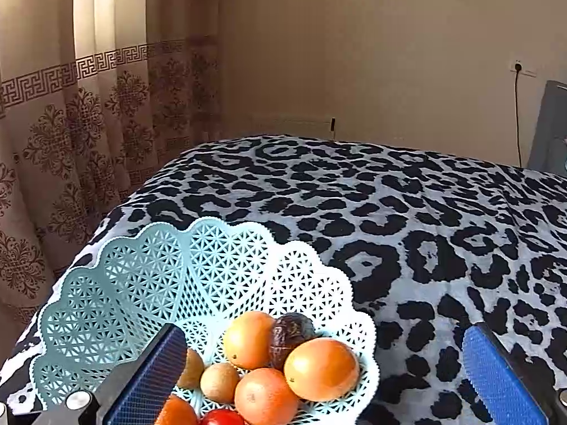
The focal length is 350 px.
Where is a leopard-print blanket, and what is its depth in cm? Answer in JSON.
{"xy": [438, 222], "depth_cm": 39.2}
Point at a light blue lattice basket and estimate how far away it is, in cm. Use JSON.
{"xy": [129, 278], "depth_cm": 24.0}
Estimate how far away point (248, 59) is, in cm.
152.7
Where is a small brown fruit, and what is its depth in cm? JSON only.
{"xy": [220, 382], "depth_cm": 19.3}
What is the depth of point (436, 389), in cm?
22.3
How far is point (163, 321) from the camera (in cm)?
24.6
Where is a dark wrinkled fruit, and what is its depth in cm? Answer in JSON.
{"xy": [290, 334], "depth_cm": 20.2}
